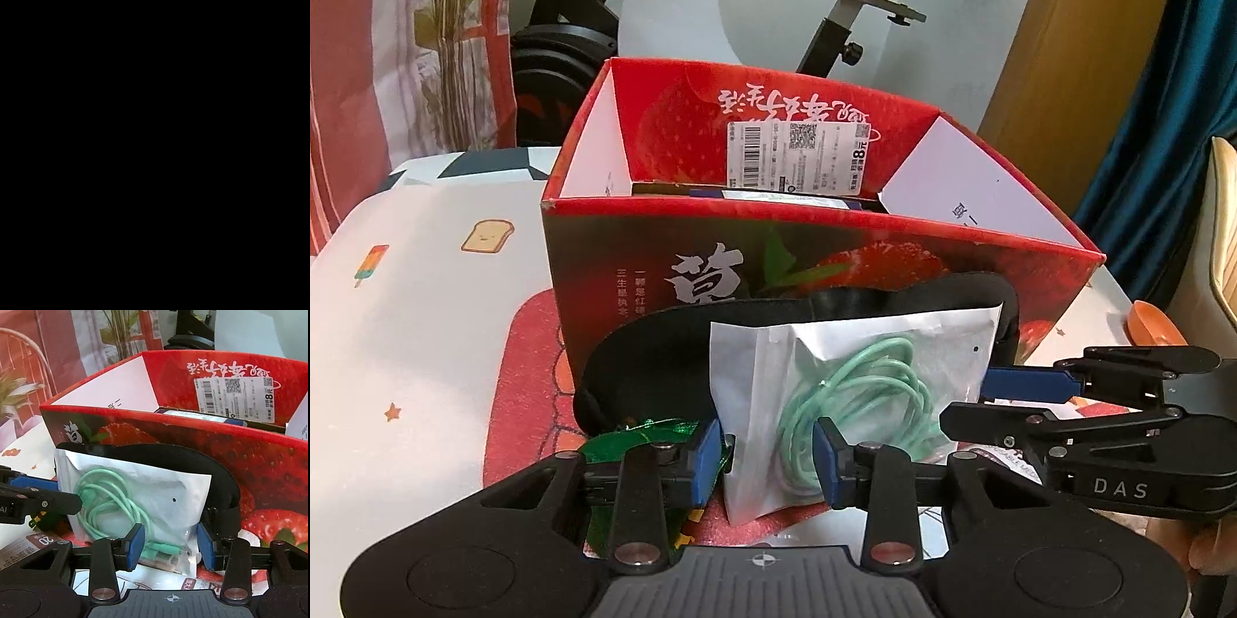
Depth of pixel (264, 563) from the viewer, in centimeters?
The estimated depth of pixel (264, 563) from the camera is 8.0 centimetres.
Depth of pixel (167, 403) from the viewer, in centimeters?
The estimated depth of pixel (167, 403) from the camera is 40.2 centimetres.
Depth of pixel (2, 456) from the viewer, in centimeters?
The estimated depth of pixel (2, 456) from the camera is 43.5 centimetres.
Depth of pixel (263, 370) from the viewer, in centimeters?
The estimated depth of pixel (263, 370) from the camera is 27.3 centimetres.
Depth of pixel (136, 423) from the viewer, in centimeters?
The estimated depth of pixel (136, 423) from the camera is 16.3 centimetres.
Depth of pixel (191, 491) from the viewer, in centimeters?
The estimated depth of pixel (191, 491) from the camera is 14.4 centimetres.
